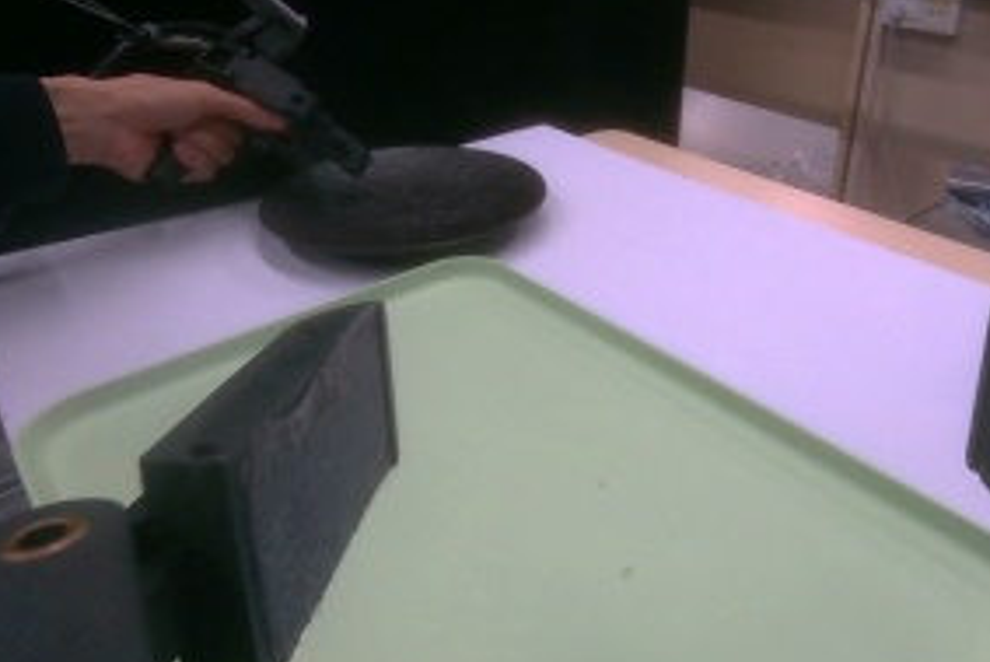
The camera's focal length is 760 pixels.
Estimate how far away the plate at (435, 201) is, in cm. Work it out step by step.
True size ≈ 20.6 cm
Edge pixels: (260, 208), (543, 195)
Size in pixels = √((543 − 260)² + (208 − 195)²) = 283 px
Depth = focal length × true size ÷ size in pixels = 760 × 20.6 ÷ 283 = 55.3 cm
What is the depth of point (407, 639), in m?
0.263
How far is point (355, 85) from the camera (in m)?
0.855
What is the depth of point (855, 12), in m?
1.340
